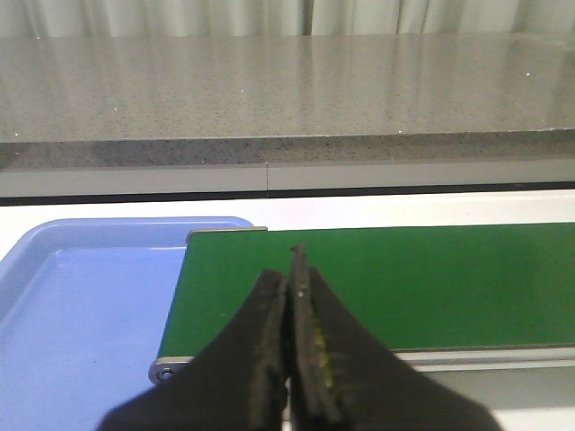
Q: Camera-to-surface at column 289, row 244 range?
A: In camera coordinates, the surface at column 289, row 244 has a depth of 0.423m.
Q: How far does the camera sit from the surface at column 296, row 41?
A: The camera's distance to the surface at column 296, row 41 comes out to 1.056m.
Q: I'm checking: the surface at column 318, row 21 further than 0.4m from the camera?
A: Yes
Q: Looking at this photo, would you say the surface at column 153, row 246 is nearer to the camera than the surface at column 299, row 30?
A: Yes
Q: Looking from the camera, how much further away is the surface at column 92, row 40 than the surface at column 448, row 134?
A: The surface at column 92, row 40 is farther from the camera than the surface at column 448, row 134 by 0.491m.
